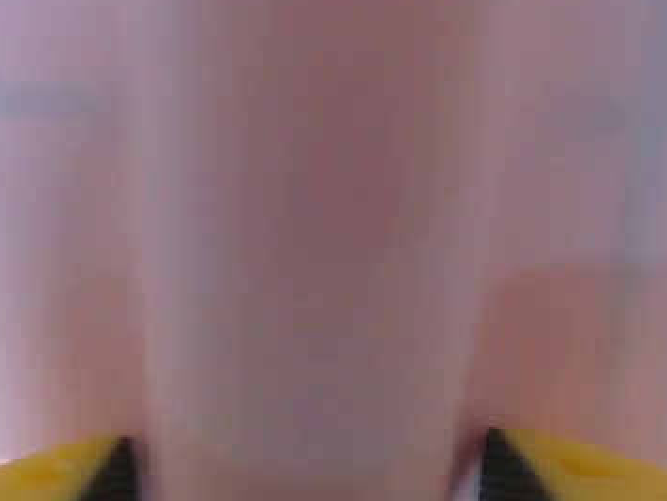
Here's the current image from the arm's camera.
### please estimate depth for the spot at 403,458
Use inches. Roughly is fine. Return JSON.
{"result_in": 4}

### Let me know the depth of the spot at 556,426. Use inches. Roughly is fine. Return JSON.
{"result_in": 4}

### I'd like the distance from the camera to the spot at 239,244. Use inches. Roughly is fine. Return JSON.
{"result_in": 3}

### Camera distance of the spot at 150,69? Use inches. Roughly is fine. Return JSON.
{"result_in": 3}

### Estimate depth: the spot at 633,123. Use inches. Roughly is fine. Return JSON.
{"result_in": 3}

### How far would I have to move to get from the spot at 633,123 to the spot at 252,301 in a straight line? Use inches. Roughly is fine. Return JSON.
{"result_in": 2}

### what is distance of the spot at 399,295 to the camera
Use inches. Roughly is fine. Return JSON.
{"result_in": 3}

